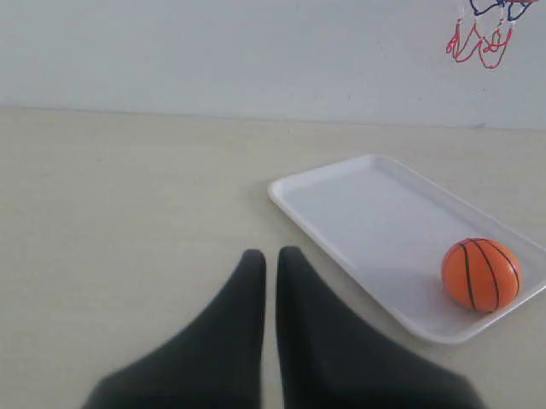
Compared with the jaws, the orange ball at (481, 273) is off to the right.
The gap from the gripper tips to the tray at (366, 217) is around 37.4 centimeters.
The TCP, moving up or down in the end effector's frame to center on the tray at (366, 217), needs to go 13.0 centimeters down.
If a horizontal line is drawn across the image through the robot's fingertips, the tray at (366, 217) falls above it.
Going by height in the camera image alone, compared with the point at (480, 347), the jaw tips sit higher.
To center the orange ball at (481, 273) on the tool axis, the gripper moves 16.6 centimeters to the right and 11.4 centimeters down.
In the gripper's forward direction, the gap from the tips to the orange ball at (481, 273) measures 19.2 centimeters.
